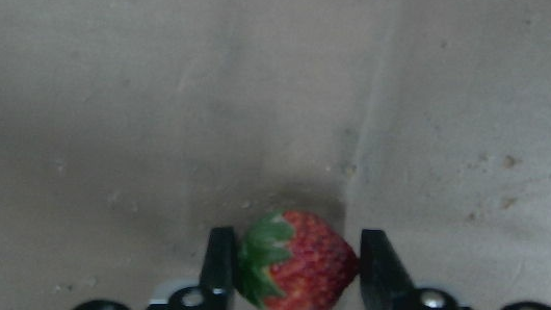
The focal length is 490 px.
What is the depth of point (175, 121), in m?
0.144
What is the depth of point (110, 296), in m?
0.156
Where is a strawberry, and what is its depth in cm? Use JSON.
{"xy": [297, 267], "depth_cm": 13.4}
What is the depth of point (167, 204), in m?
0.150
